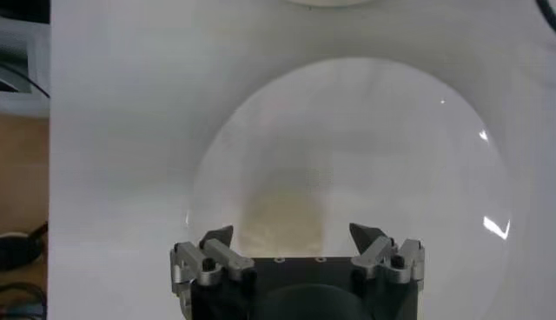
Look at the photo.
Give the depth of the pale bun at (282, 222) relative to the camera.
Maybe 10.7 inches.
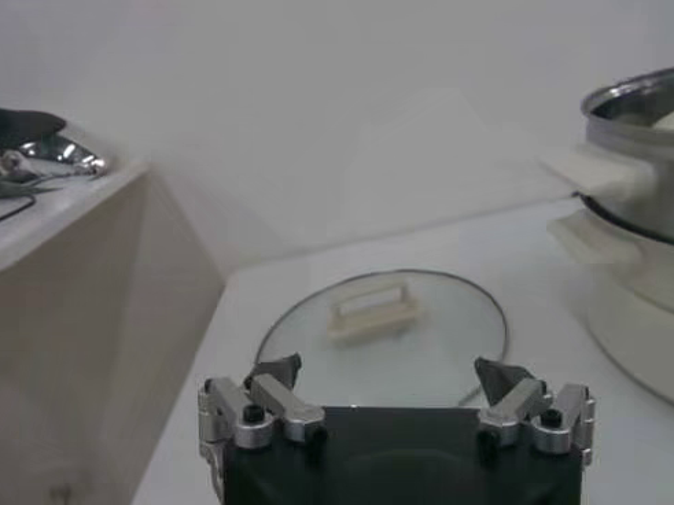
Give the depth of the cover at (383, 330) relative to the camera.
Maybe 20.1 inches.
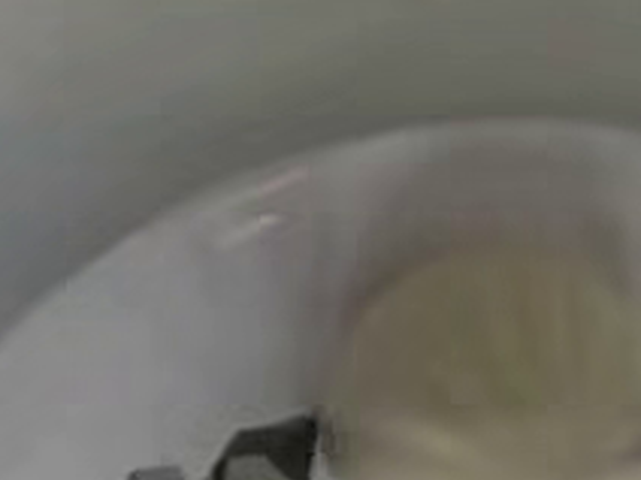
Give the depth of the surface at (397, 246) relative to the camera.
Maybe 9.0 inches.
